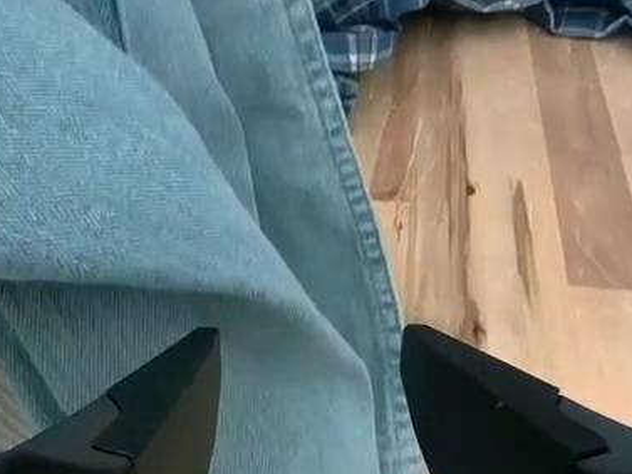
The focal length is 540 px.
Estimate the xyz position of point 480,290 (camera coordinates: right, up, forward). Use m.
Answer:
(0.098, -0.033, 0.341)

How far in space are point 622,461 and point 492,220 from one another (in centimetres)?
33.0

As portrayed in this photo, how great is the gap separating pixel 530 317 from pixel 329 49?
24.2 cm

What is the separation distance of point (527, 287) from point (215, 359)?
0.933ft

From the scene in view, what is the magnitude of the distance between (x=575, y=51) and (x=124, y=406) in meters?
0.512

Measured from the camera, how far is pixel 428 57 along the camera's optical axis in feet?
1.632

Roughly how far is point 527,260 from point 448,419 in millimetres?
290

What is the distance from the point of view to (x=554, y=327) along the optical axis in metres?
0.322

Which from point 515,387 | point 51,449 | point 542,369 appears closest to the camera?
point 51,449

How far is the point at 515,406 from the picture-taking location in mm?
72

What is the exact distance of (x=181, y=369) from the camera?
0.081 m

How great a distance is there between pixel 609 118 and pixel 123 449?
45.4cm

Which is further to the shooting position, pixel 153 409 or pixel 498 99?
pixel 498 99

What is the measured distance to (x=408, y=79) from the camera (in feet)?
1.572

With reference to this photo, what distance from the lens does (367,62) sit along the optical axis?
435mm

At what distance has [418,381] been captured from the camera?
97mm

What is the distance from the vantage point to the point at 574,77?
0.463 m

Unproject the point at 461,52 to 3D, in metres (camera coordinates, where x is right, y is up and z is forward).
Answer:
(0.124, 0.160, 0.497)

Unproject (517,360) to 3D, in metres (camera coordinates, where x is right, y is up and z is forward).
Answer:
(0.109, -0.069, 0.310)

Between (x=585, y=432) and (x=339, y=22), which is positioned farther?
(x=339, y=22)

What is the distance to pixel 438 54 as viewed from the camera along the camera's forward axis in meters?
0.498

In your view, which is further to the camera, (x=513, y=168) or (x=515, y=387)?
(x=513, y=168)

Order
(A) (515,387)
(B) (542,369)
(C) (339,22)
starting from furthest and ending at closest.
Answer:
(C) (339,22) → (B) (542,369) → (A) (515,387)
